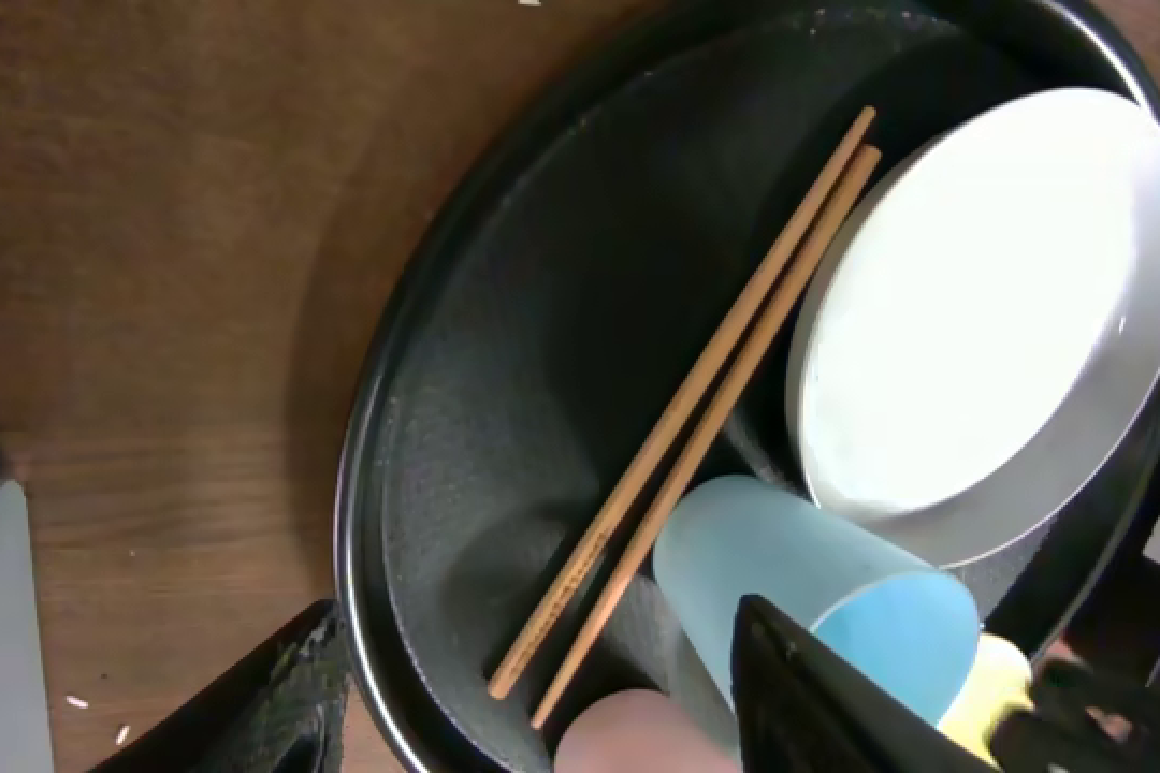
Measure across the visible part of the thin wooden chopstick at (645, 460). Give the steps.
Actual span ≈ 24.1 cm
Opposite edges: (494, 694), (873, 111)
Span in the image = √((873 - 494)² + (694 - 111)²) = 695 px
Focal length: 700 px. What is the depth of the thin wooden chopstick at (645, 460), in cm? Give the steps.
Distance from the camera = focal length × actual span / span in the image = 700 × 24.1 / 695 = 24.3 cm
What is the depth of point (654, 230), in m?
0.220
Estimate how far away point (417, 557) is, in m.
0.230
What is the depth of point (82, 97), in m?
0.165
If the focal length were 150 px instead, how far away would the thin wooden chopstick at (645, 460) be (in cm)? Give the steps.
Distance from the camera = focal length × actual span / span in the image = 150 × 24.1 / 695 = 5.2 cm
